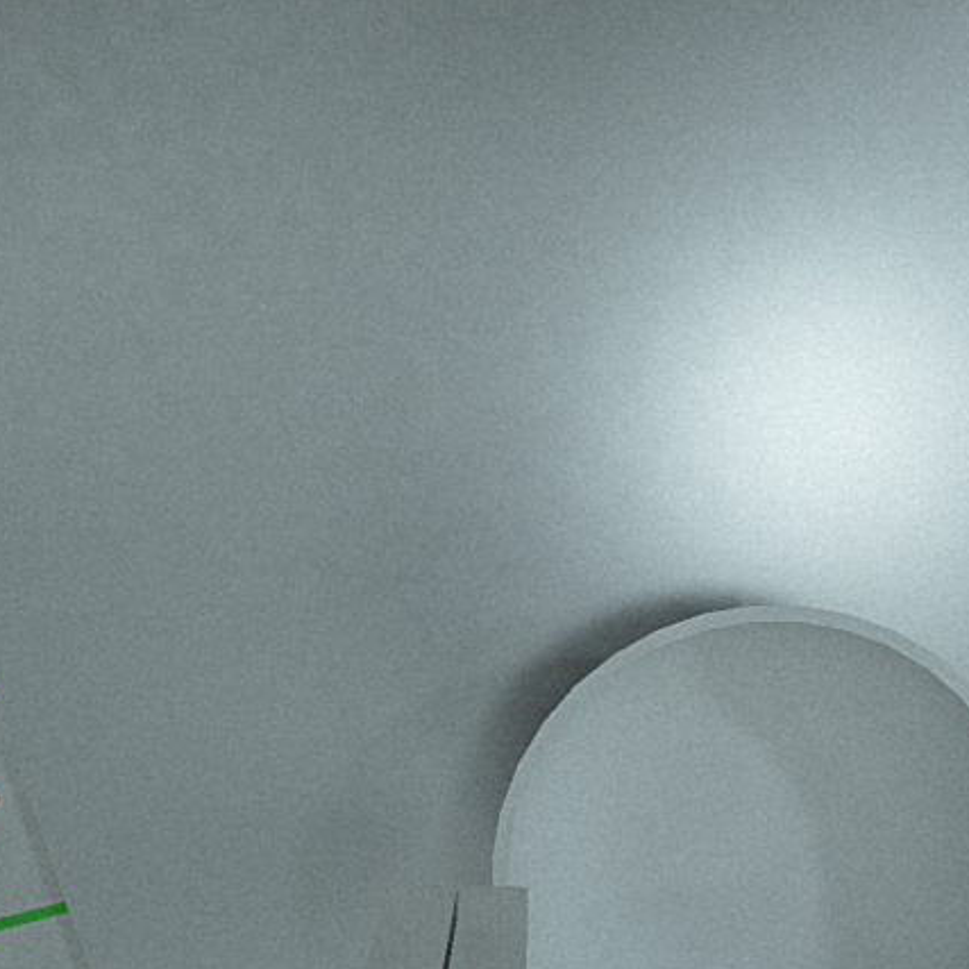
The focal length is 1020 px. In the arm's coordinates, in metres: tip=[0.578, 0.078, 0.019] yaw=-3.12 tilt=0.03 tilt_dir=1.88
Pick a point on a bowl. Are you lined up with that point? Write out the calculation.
Bowl: pixel (774, 847)
Spot straight below the gripper: (478, 783)
Error right in the picture: about 0.063 m
Error up in the picture: about -0.011 m
Picture right, in the arm's axes = (cos(yaw), sin(yaw)) = (cos(-3.12), sin(-3.12)) = (-1.000, -0.022)
Picture up, in the arm's axes = (-sin(yaw), cos(yaw)) = (0.022, -1.000)
Move = error right * picture right + error up * picture up = 0.063 * (-1.000, -0.022) + (-0.011) * (0.022, -1.000) = (-0.063, 0.010) m
Target = tip + move = (0.578, 0.078) + (-0.063, 0.010) = (0.515, 0.088) m
Length of the move = sqrt((-0.063)^2 + 0.010^2) = 0.064 m
Lined up (within 0.02 m)? 0.064 >= 0.02, so no
